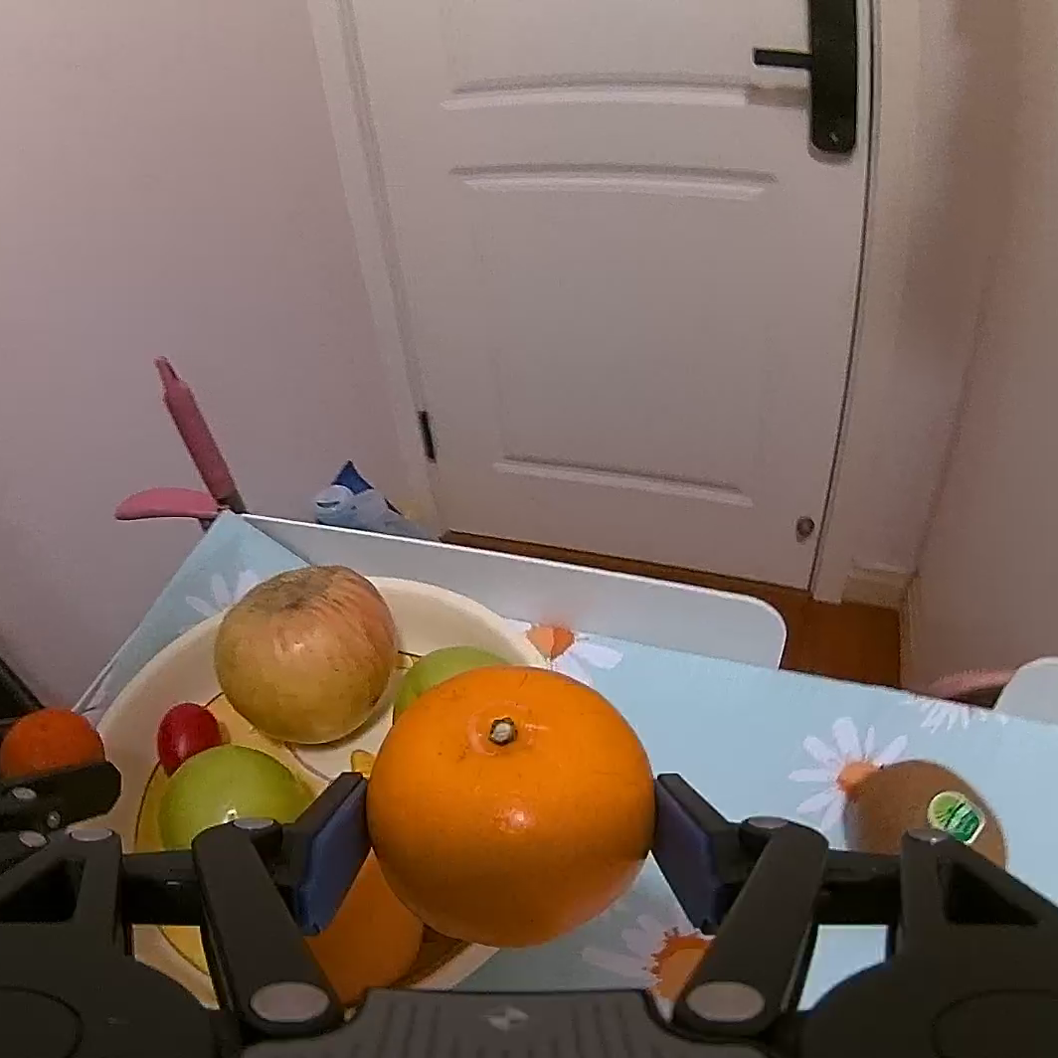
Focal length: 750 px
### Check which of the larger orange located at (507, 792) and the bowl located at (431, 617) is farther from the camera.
The bowl.

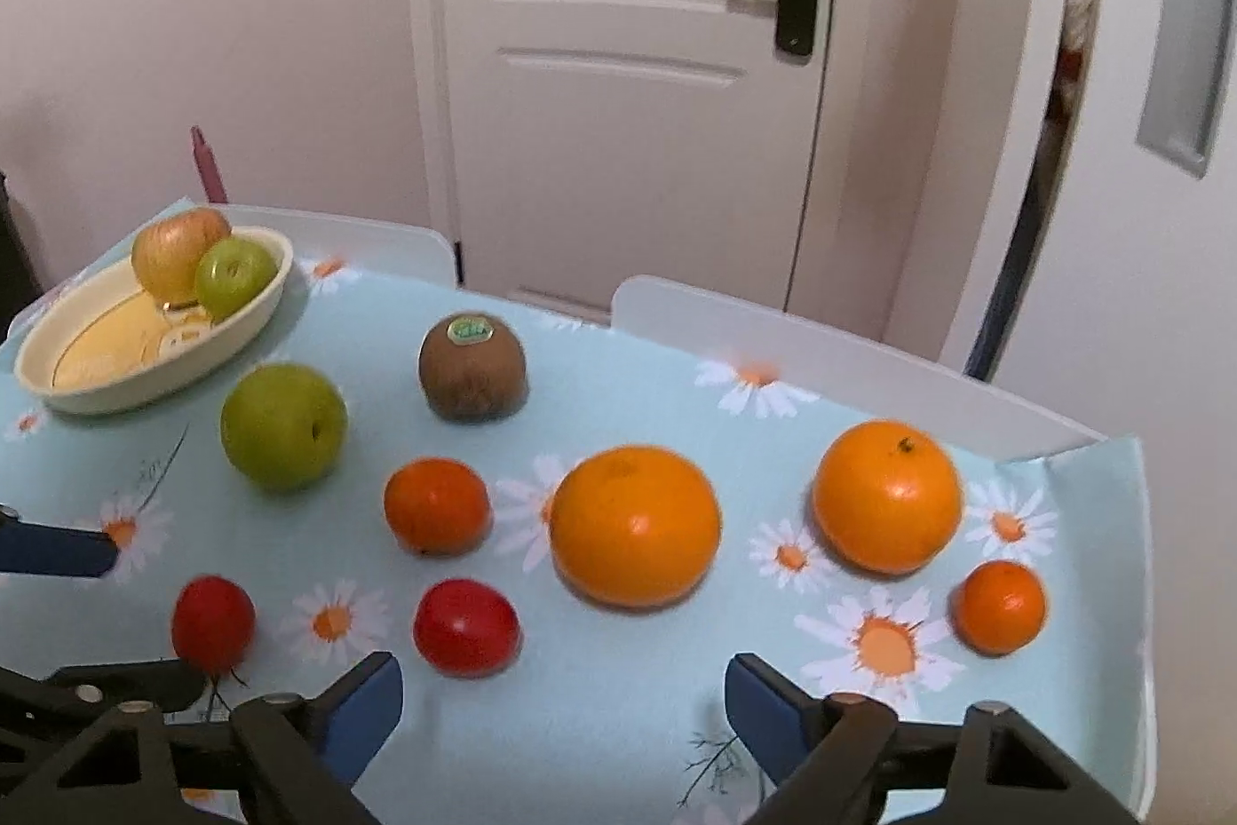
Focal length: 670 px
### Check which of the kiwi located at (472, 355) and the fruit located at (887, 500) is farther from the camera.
The kiwi.

